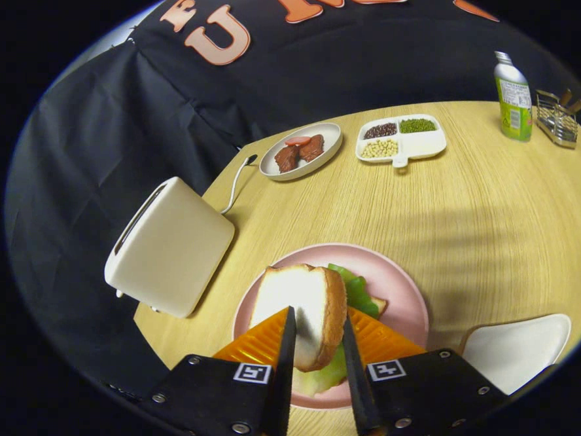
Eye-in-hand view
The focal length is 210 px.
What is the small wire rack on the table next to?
The wire rack is next to the bottle with the green label.
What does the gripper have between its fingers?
It has a slice of white bread between its fingers.
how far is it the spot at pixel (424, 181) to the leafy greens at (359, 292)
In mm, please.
195 mm.
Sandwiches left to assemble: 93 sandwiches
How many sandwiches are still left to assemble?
93 sandwiches
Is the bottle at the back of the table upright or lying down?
The bottle is standing upright.
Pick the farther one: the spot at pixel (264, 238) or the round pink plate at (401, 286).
The spot at pixel (264, 238).
